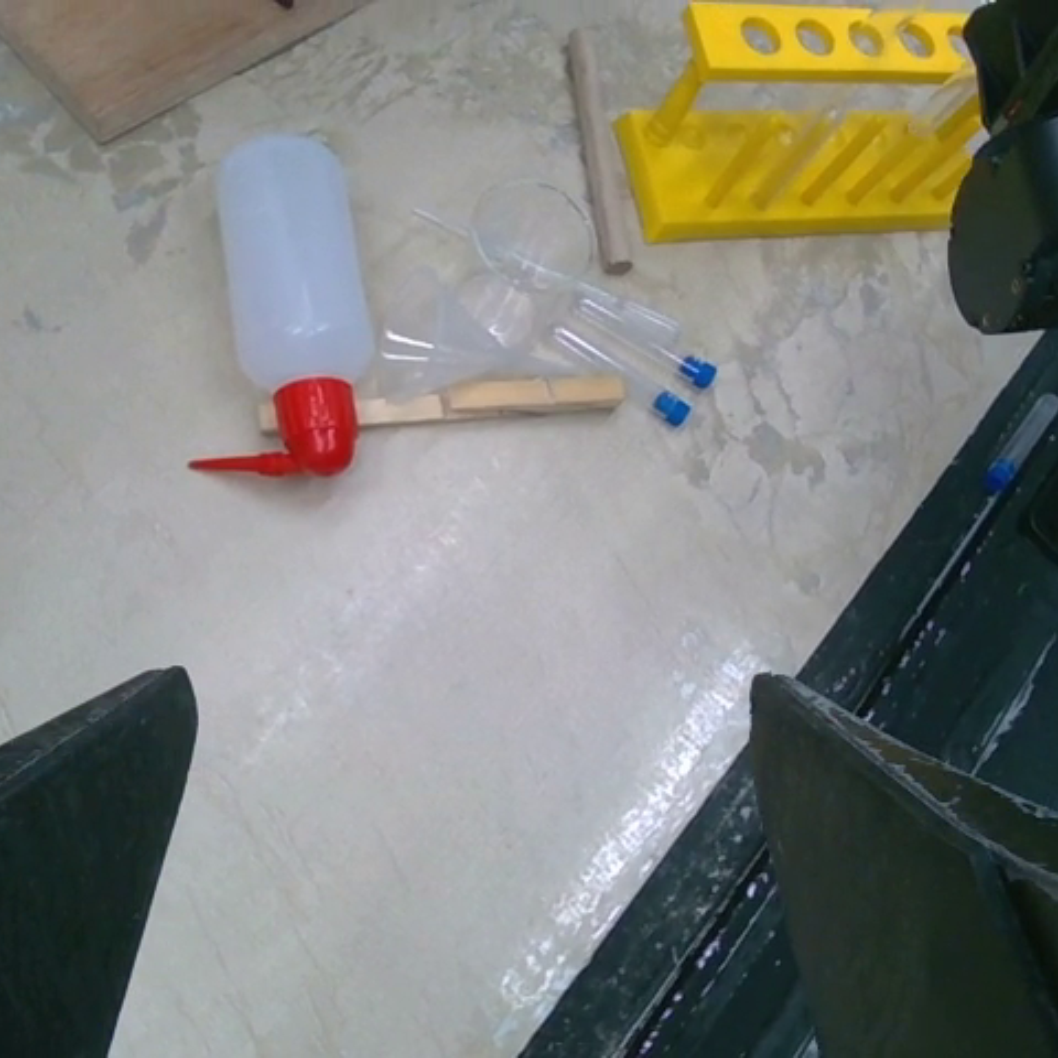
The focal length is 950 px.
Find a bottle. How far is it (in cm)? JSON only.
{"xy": [285, 221], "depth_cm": 40.7}
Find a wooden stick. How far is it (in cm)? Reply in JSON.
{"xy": [596, 131], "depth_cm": 52.4}
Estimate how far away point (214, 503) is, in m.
0.42
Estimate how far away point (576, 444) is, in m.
0.48
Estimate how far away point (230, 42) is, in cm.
47.0
